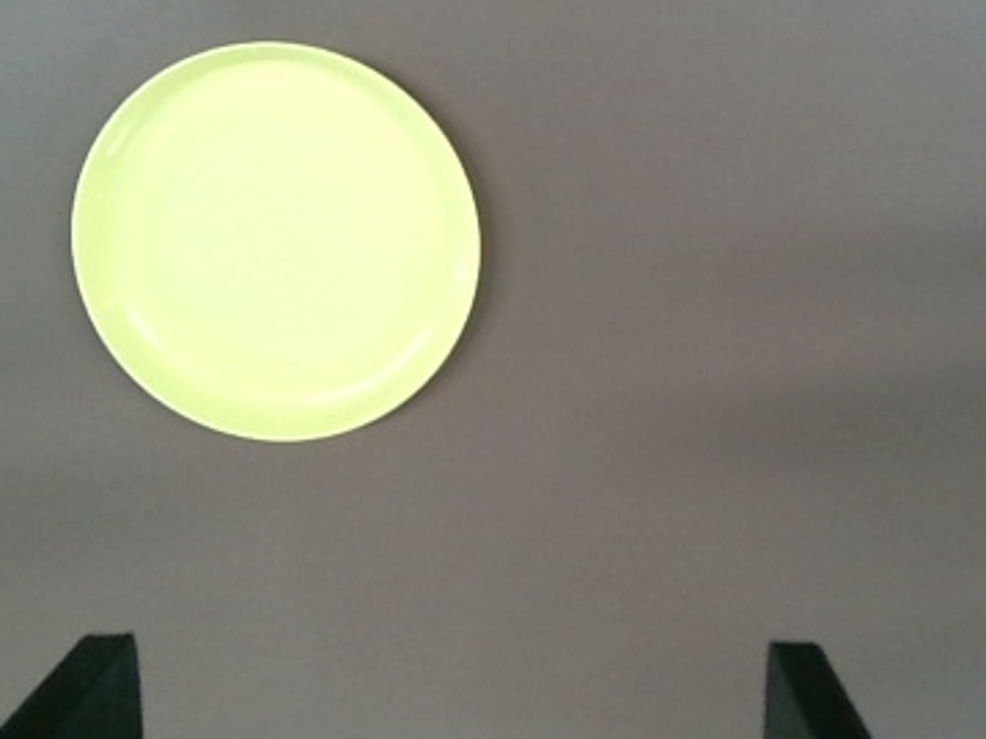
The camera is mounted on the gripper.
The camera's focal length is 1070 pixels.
**Question:** can u tell if the yellow plate at (278, 243) is left or right of gripper
**Answer:** Left

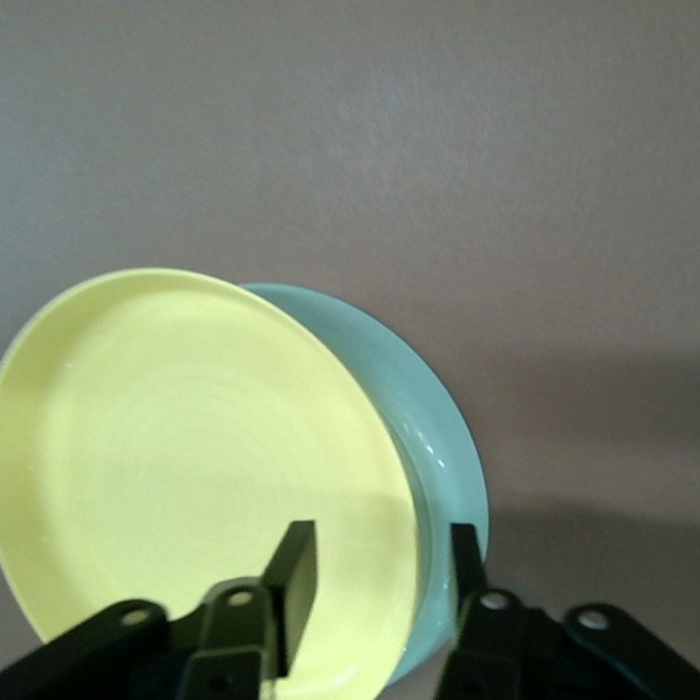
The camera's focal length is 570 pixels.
**Question:** can u tell if the yellow plate at (171, 452) is left or right of gripper
**Answer:** Left

